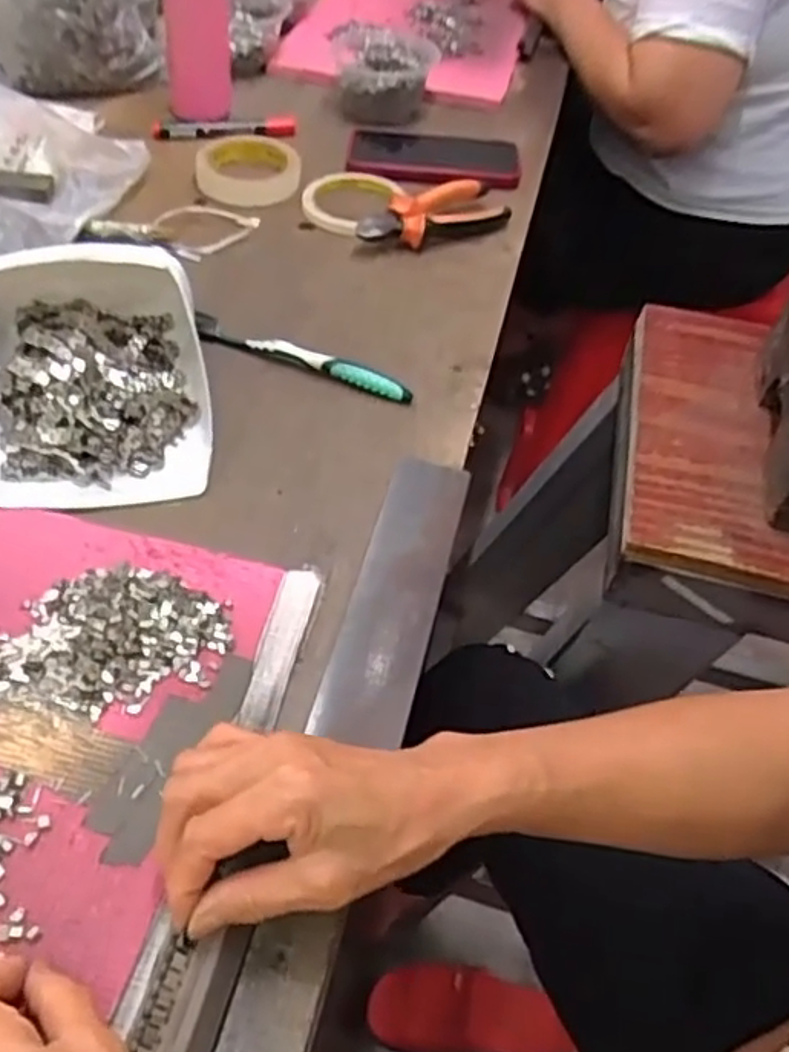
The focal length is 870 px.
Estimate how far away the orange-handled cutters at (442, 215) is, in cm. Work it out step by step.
Opposite edges: (355, 235), (508, 205)
Actual size ≈ 13.7 cm
Size in the image = √((508 − 355)² + (235 − 205)²) = 156 px
Depth = focal length × actual size ÷ size in the image = 870 × 13.7 ÷ 156 = 76.4 cm
